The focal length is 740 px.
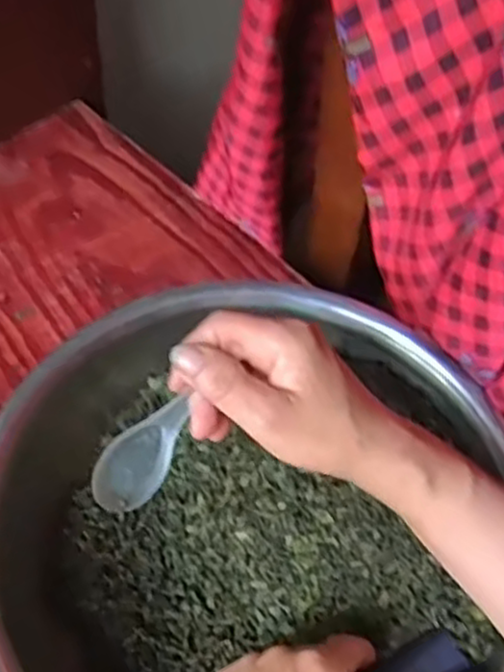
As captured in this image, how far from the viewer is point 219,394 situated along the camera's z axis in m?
0.366

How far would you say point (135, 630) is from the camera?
1.537 ft

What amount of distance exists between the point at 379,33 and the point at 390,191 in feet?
0.354

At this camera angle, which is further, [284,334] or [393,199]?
[393,199]

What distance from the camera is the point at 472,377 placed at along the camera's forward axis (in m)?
0.488

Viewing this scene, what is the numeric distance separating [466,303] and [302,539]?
0.589 ft

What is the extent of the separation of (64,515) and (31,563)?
4.5 cm

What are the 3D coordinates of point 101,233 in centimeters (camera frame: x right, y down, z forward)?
(-13.4, -9.1, 66.8)

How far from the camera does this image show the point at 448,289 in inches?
17.83

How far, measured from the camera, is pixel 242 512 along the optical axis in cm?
50.0

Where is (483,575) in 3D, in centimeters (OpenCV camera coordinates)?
(12.0, 12.4, 37.9)

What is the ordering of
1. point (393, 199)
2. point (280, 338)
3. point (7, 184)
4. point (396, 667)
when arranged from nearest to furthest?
point (280, 338), point (396, 667), point (393, 199), point (7, 184)

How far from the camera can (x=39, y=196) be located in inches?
26.95

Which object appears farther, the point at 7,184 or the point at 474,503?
the point at 7,184

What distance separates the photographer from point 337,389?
1.210 feet

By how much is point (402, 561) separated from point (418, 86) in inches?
10.70

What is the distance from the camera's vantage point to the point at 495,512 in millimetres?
370

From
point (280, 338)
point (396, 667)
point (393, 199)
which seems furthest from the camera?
point (393, 199)

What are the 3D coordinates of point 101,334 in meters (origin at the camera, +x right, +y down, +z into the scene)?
(-0.100, -0.001, 0.494)

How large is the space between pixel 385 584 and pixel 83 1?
58.6cm

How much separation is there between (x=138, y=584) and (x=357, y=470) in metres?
0.203

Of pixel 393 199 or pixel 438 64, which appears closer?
pixel 438 64

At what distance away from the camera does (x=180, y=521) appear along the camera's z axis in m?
0.514
